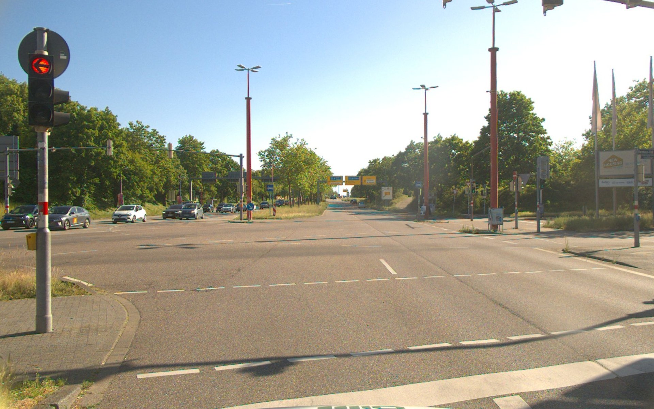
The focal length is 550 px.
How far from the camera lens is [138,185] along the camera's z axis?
75.9 metres

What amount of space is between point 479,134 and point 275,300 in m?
65.8

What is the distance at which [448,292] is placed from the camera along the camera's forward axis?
32.3 feet

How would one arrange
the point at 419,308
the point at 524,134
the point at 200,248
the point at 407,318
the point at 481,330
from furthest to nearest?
1. the point at 524,134
2. the point at 200,248
3. the point at 419,308
4. the point at 407,318
5. the point at 481,330

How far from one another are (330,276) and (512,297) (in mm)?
3927

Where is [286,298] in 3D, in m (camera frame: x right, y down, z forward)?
(-0.77, 1.56, 9.23)

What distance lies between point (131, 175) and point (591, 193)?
59744 mm

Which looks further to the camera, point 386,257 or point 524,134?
point 524,134

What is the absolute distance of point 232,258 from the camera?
50.2 ft

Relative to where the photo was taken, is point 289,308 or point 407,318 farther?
point 289,308

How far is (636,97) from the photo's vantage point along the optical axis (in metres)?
40.2

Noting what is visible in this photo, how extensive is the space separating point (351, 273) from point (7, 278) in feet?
21.9

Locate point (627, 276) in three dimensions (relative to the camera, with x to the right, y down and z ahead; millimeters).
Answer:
(6619, 1602, 12326)

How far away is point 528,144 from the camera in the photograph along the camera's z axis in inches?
2644

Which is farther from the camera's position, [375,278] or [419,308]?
[375,278]

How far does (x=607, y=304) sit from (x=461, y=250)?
9579mm

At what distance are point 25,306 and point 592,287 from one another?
995cm

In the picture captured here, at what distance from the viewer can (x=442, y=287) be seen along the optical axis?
1043cm

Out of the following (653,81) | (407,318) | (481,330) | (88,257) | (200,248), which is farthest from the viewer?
(653,81)

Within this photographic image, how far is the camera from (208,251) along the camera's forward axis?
17.6m

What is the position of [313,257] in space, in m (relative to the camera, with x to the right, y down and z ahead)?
(-0.54, 1.53, 15.59)

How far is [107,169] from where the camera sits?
7083 centimetres

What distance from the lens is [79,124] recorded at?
63.7 metres
